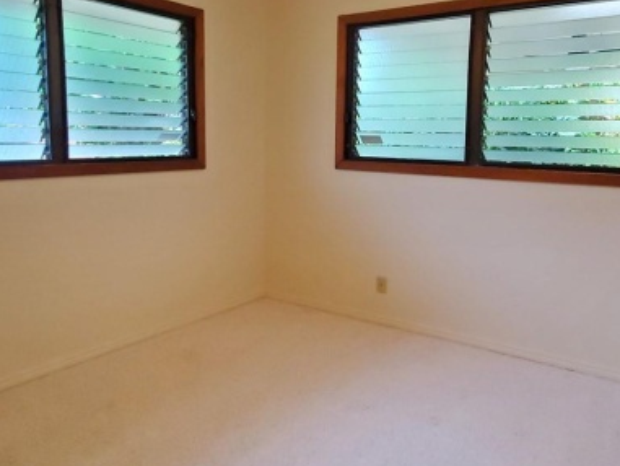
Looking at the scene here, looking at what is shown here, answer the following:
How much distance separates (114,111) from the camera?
2.98 meters

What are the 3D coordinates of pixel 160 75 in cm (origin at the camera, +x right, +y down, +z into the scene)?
(-94, -100, 321)

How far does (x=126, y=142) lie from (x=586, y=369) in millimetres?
2906

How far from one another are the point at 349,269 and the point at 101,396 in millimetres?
1750

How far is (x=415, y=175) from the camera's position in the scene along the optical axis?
325 centimetres

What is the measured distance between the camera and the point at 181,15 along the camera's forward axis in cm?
317

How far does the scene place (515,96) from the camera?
2862mm

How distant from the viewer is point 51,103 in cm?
267

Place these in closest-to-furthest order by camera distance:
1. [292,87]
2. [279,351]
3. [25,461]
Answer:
[25,461] < [279,351] < [292,87]

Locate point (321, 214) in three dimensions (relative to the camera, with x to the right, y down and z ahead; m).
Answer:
(0.09, -0.15, 3.73)

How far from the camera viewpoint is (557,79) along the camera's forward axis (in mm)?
2712

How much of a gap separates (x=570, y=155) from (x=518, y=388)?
1.26 meters

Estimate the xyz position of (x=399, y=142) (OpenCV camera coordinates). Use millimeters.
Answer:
(602, -615, 3367)

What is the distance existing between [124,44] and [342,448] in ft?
8.06

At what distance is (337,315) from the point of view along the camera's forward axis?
147 inches

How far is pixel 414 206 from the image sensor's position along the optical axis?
3296 mm

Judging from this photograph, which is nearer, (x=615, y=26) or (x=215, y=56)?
(x=615, y=26)

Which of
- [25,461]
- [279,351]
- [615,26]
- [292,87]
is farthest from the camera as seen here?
[292,87]

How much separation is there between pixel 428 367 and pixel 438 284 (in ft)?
1.91

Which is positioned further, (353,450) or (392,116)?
(392,116)

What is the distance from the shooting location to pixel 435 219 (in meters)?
3.22

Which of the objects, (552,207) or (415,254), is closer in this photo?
(552,207)

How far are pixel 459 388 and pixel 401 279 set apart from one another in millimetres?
917
